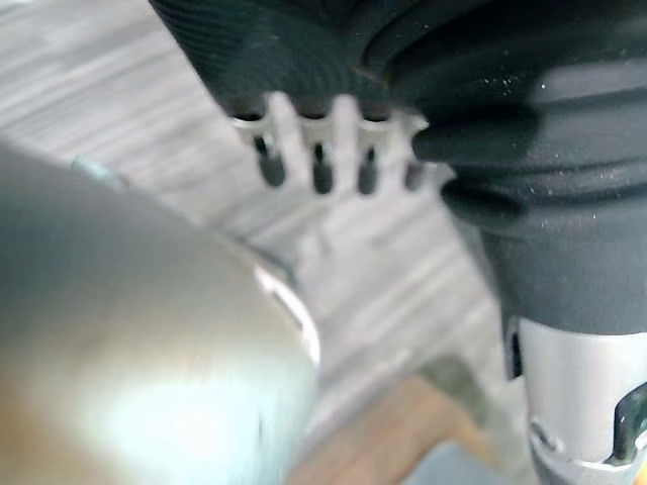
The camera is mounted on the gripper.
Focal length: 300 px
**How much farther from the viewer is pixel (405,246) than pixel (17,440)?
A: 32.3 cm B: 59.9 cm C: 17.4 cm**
B

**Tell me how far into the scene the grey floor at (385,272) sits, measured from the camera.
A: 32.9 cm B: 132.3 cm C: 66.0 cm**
C

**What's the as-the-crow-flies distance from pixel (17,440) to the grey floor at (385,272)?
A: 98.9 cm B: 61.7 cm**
B

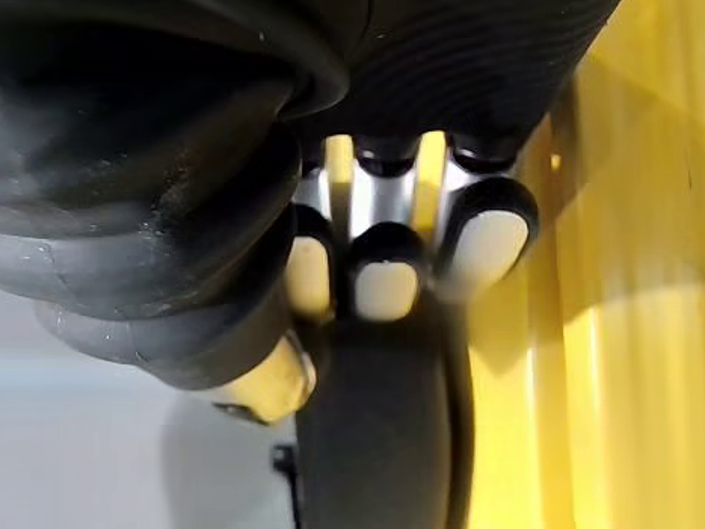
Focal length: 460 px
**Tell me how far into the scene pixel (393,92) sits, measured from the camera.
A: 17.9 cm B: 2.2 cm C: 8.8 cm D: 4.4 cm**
C

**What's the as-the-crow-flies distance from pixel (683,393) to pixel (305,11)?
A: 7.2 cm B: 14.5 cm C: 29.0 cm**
B

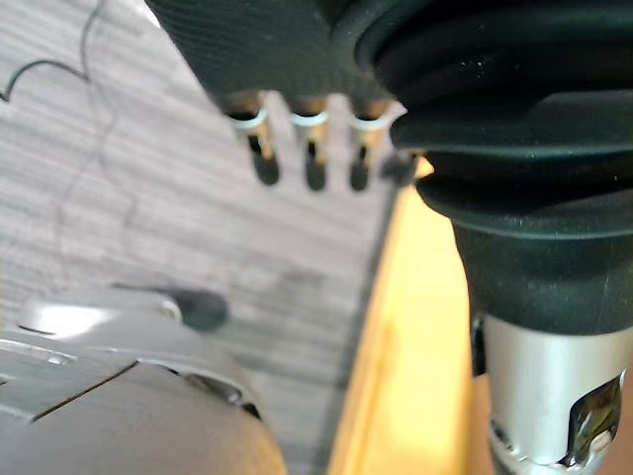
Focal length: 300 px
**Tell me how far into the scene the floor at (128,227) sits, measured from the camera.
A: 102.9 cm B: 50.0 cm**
B

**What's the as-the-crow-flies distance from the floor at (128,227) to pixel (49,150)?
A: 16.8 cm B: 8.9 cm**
A

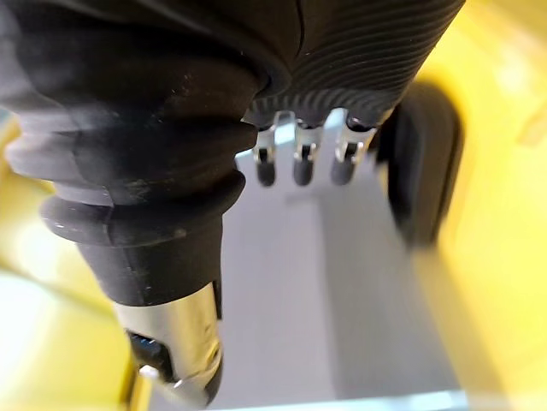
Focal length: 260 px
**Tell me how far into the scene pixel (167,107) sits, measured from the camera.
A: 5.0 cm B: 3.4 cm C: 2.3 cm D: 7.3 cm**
A

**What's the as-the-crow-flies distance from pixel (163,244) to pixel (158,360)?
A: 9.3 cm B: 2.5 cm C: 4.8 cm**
C

